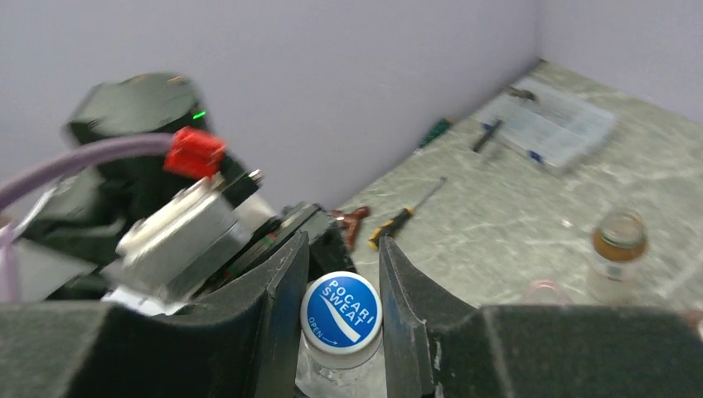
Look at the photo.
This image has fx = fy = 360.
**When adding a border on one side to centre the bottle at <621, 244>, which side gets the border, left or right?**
right

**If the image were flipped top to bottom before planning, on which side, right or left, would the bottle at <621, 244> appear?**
right

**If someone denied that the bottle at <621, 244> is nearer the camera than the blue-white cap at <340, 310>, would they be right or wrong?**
right

